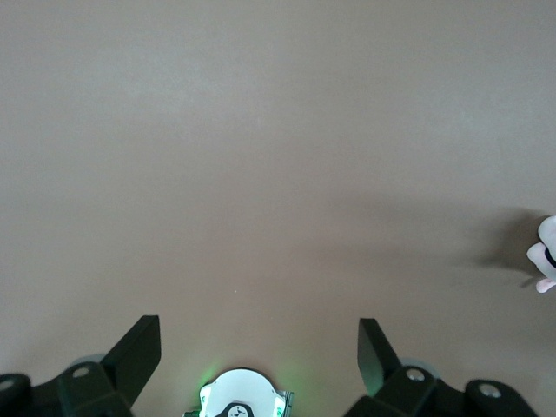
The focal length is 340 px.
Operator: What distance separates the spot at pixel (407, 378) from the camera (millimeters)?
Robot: 104 mm.
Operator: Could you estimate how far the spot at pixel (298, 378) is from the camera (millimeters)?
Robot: 708 mm.
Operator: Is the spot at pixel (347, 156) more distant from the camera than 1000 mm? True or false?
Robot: False.
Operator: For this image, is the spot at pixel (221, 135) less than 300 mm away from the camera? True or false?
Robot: False.
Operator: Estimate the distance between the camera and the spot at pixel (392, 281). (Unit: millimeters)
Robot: 647 mm.
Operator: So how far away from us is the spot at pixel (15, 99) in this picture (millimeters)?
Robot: 609 mm.
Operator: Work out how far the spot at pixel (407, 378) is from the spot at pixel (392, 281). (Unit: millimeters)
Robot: 576 mm.
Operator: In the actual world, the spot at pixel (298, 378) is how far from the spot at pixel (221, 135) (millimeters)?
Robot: 519 mm.
